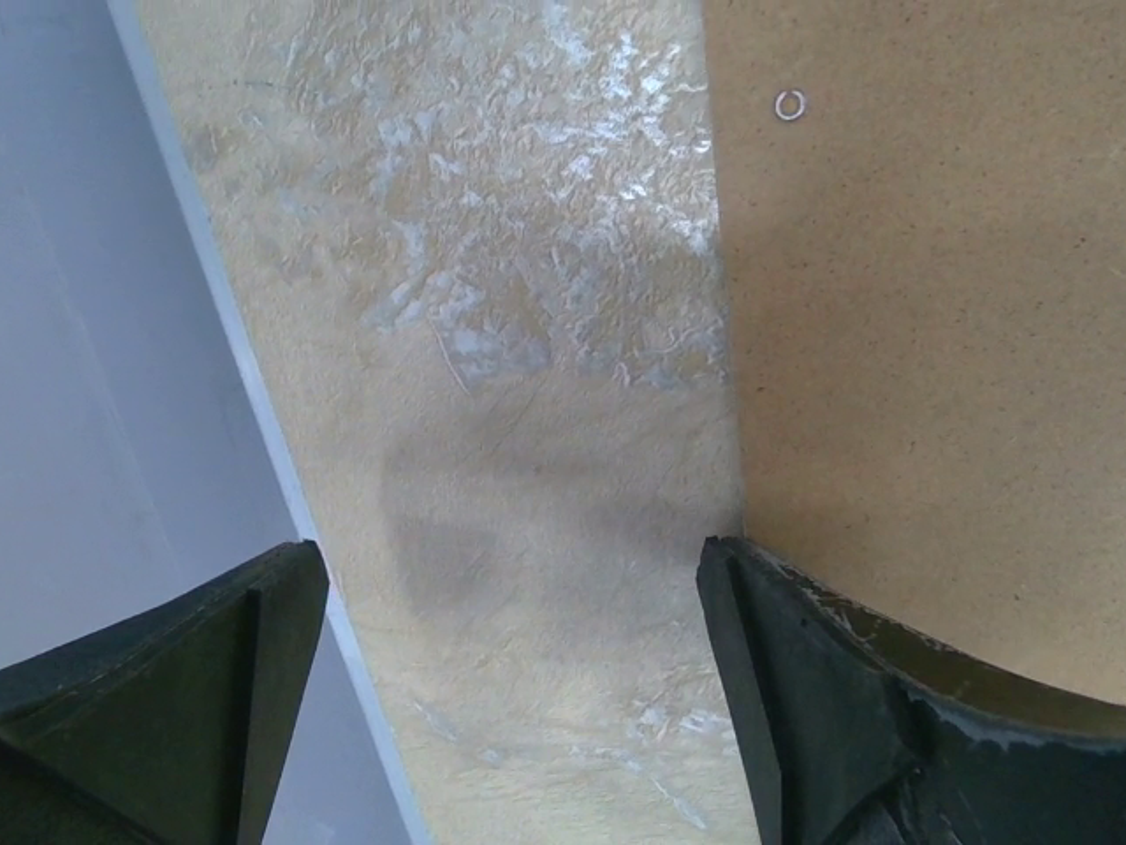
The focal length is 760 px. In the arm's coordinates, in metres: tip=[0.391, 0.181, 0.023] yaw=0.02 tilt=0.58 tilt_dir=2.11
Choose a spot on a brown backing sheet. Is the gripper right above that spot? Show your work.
Brown backing sheet: pixel (1010, 219)
Where the gripper would land: (545, 522)
Error right in the image ≈ 0.077 m
Error up in the image ≈ 0.065 m
Image right, in the arm's axes = (cos(yaw), sin(yaw)) = (cos(0.02), sin(0.02)) = (1.000, 0.020)
Image up, in the arm's axes = (-sin(yaw), cos(yaw)) = (-0.020, 1.000)
Move = error right * image right + error up * image up = 0.077 * (1.000, 0.020) + 0.065 * (-0.020, 1.000) = (0.076, 0.067) m
Goal = tip + move = (0.391, 0.181) + (0.076, 0.067) = (0.467, 0.248) m
Length of the move = sqrt(0.076^2 + 0.067^2) = 0.101 m
Lined up (within 0.02 m)? 0.101 >= 0.02, so no
